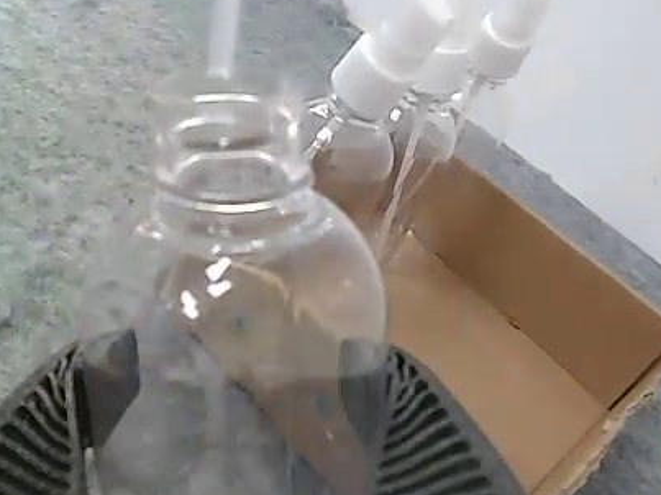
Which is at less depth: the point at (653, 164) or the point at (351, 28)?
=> The point at (653, 164)
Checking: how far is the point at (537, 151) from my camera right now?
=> About 579 millimeters
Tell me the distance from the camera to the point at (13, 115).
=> About 364 millimeters
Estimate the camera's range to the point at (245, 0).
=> About 623 millimeters
